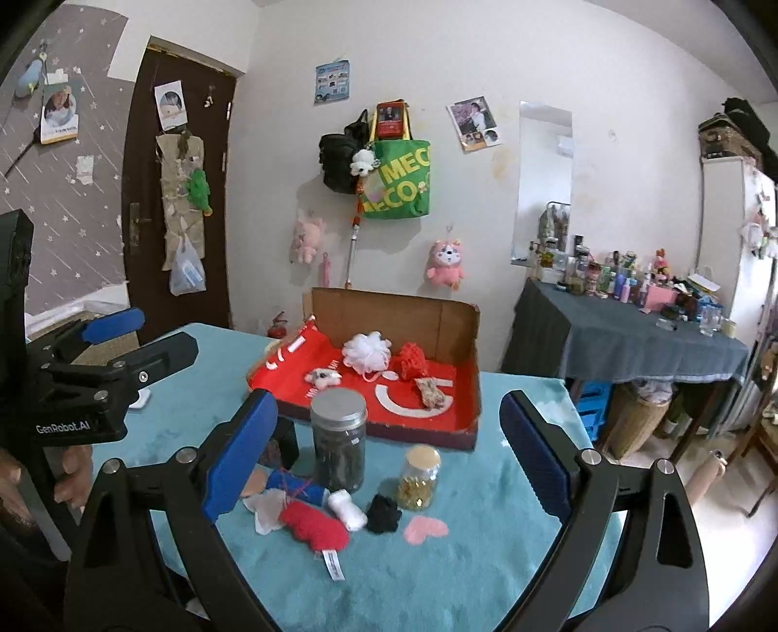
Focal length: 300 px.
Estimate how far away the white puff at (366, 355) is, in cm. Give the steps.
True size ≈ 9.2 cm
Opposite edges: (343, 360), (390, 352)
Size in pixels = √((390 - 343)² + (360 - 352)²) = 48 px
Distance = focal length × true size / size in pixels = 300 × 9.2 / 48 = 57.5 cm
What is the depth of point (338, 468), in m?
0.288
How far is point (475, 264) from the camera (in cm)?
147.0
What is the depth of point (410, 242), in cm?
151.6
